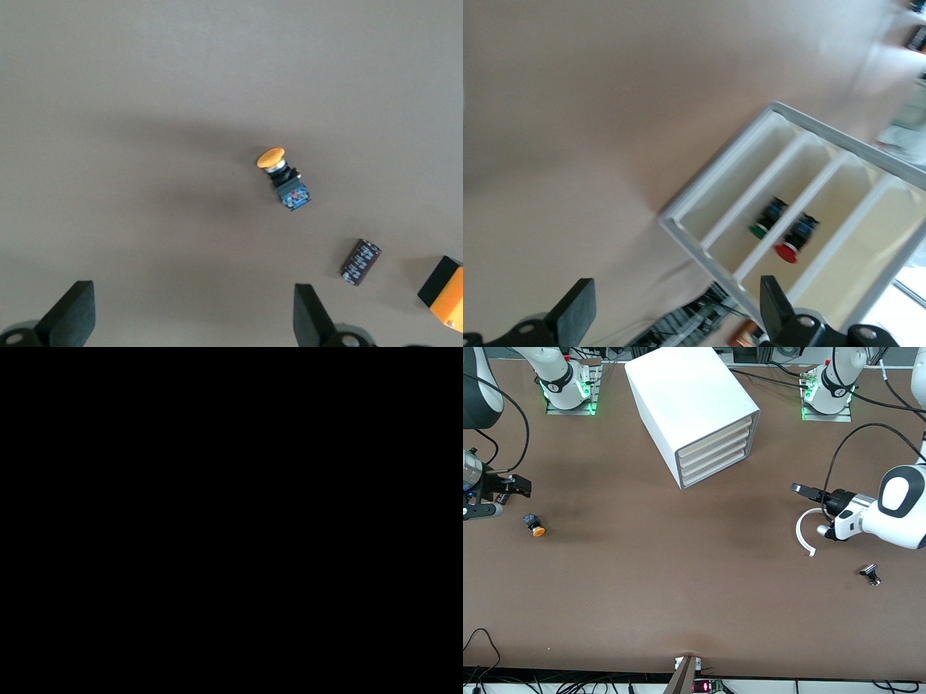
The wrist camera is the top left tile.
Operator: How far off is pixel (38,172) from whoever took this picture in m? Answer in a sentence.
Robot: That's 0.447 meters.
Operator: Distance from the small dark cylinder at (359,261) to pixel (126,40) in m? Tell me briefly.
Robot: About 0.426 meters, straight-line.
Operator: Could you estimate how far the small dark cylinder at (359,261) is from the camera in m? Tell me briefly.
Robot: 0.482 meters.
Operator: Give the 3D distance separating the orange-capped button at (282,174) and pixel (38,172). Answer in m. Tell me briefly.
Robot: Roughly 0.325 meters.
